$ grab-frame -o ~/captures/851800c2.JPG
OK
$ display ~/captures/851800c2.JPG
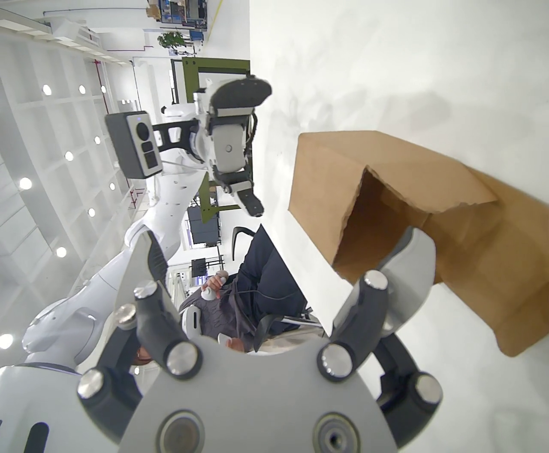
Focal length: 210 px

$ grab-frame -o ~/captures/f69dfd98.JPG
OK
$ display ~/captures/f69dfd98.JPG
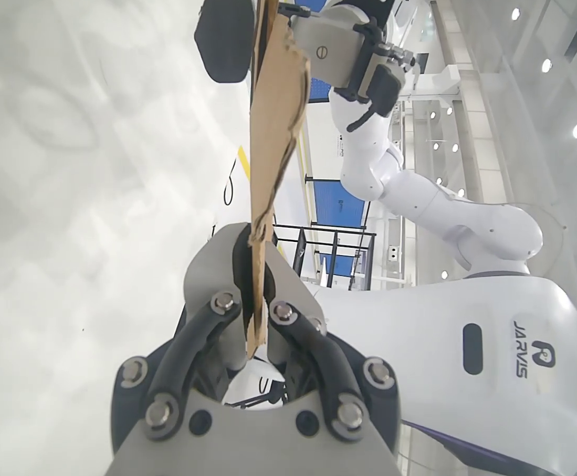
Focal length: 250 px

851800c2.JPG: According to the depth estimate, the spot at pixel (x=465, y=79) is 112 mm from the camera.
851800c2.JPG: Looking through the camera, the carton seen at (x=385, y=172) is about 104 mm away.
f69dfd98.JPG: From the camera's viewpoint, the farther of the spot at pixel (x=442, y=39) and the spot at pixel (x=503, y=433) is the spot at pixel (x=442, y=39).
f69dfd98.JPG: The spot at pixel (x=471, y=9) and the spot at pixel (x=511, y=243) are 6814 mm apart.
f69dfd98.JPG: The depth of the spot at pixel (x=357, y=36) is 176 mm.
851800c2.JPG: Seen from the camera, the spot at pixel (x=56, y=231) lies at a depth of 3925 mm.
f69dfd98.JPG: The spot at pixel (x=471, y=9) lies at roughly 4762 mm from the camera.
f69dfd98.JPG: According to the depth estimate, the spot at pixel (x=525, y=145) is 4371 mm from the camera.
